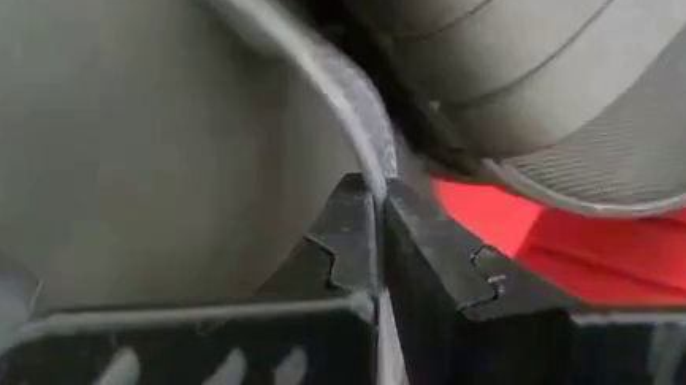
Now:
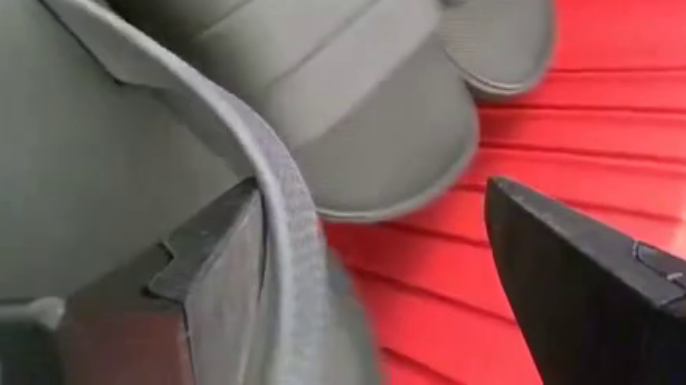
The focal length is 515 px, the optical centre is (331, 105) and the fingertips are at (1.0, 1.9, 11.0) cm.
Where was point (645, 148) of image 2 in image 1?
out of view
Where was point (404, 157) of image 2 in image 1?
[682, 142]
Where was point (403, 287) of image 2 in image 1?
[671, 289]
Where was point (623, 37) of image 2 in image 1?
out of view
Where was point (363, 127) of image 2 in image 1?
[629, 111]
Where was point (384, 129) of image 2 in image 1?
[654, 111]
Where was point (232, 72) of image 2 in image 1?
[475, 70]
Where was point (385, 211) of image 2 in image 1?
[663, 204]
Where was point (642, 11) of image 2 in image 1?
out of view
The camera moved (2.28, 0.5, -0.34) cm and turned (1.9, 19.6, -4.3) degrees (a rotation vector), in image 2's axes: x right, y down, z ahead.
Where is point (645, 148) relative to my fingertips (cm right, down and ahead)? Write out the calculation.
In image 1: out of view, so can't triangulate
Estimated depth: about 23.7 cm
Right of the camera: about 14.6 cm
Down from the camera: about 2.0 cm
Offset = (right, down, depth) - fingertips = (14.6, 2.0, 23.7) - (1.0, 1.9, 11.0) = (13.6, 0.1, 12.7) cm
Between the fingers? no
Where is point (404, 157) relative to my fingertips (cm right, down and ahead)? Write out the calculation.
In image 1: (682, 142)
Lens distortion: small
Without the rotation = (682, 142) rotated by (-1.9, -19.6, 4.3) degrees = (463, 169)
Disparity in x = 463 - 404 = 59 px
Pixels from centre = 463 - 331 = 132 px
Depth = (focal length * move right - pixels from centre * move ahead) / disparity = (515 * 2.28 - 132 * (-0.34)) / 59 = (1174.2 - (-44.88)) / 59 = 1219.08 / 59 = 20.7 cm
Right of the camera = (x - centre x) * depth / focal length = (404 - 331) * 20.7 / 515 = 2.9 cm
Down from the camera = (y - centre y) * depth / focal length = (157 - 105) * 20.7 / 515 = 2.1 cm
Offset = (right, down, depth) - fingertips = (2.9, 2.1, 20.7) - (1.0, 1.9, 11.0) = (1.9, 0.2, 9.7) cm
Between the fingers? no
